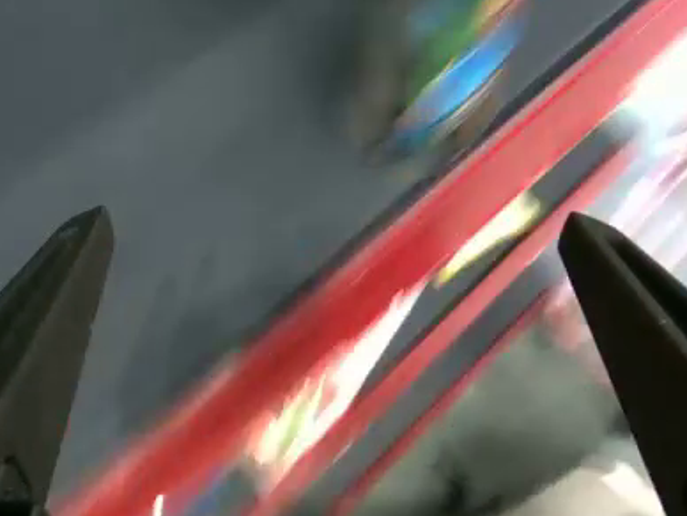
Next: point 516,371 or point 92,149, which is closer to the camera? Answer: point 92,149
I'm checking: point 183,190 further than 10 cm from the camera? Answer: yes
Say which is more distant from the camera: point 177,364 or point 498,275. Answer: point 498,275
Please compare point 266,23 and point 424,444 and say which is nearer to the camera. Answer: point 266,23
